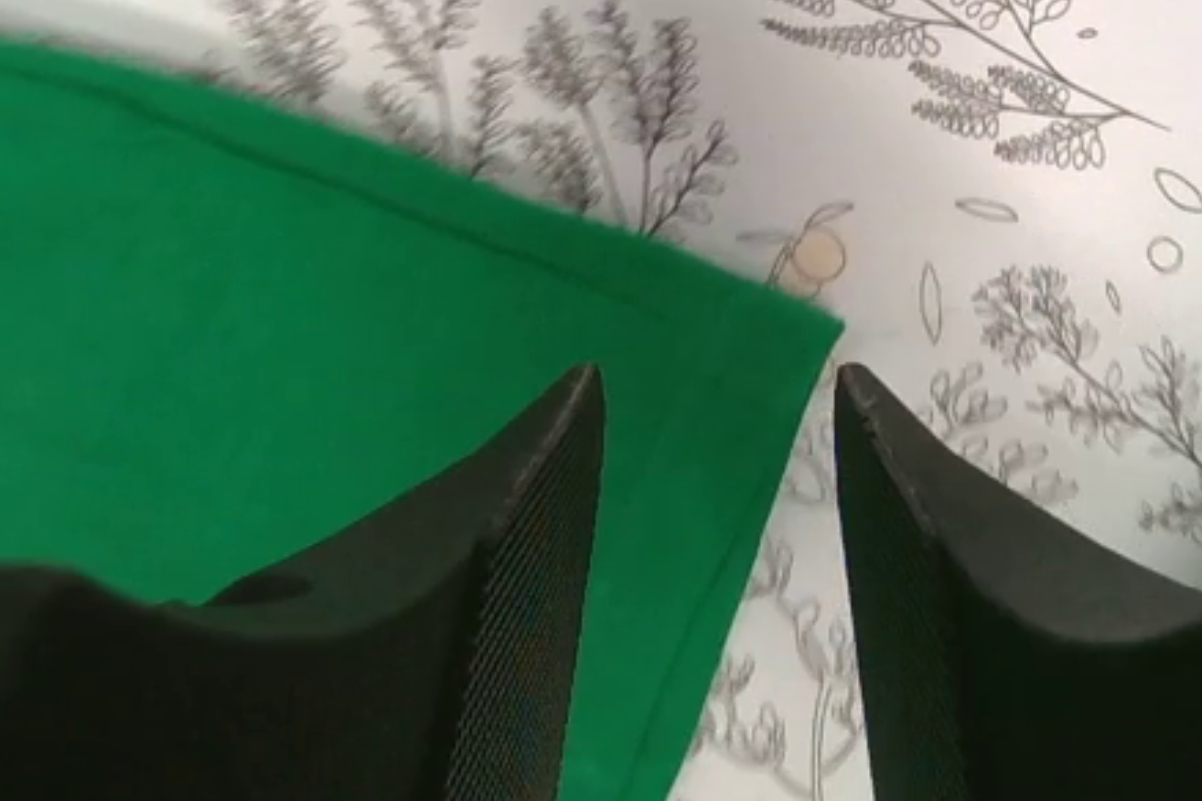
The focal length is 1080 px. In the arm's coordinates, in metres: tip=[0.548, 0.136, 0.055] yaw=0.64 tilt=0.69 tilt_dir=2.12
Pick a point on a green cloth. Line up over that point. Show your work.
Green cloth: pixel (171, 319)
Going straight down, the gripper lands at: (702, 320)
Offset right in the picture ≈ -0.088 m
Offset up in the picture ≈ 0.002 m
Picture right, in the arm's axes = (cos(yaw), sin(yaw)) = (cos(0.64), sin(0.64)) = (0.802, 0.597)
Picture up, in the arm's axes = (-sin(yaw), cos(yaw)) = (-0.597, 0.802)
Move = offset right × picture right + offset up × picture up = -0.088 × (0.802, 0.597) + 0.002 × (-0.597, 0.802) = (-0.072, -0.051) m
Target = tip + move = (0.548, 0.136) + (-0.072, -0.051) = (0.476, 0.085) m
Distance to move = √((-0.072)² + (-0.051)²) = 0.088 m
Already lined up (within 0.02 m)? 0.088 ≥ 0.02, so no
